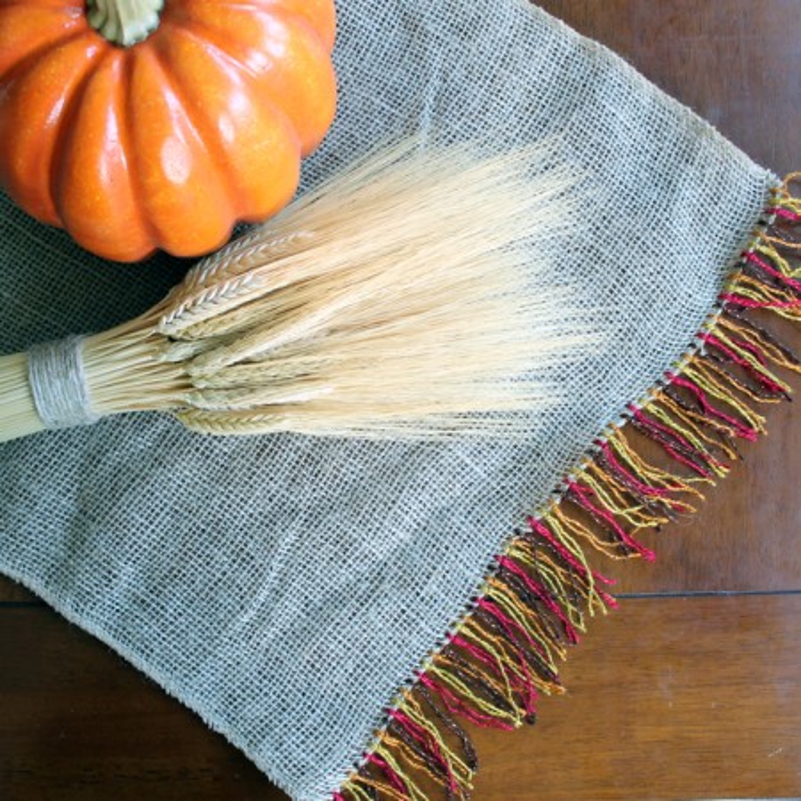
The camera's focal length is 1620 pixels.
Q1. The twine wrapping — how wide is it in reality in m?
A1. Roughly 0.024 metres.

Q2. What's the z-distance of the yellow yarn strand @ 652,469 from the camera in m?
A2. Roughly 0.768 metres.

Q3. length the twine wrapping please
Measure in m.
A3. Roughly 0.037 metres.

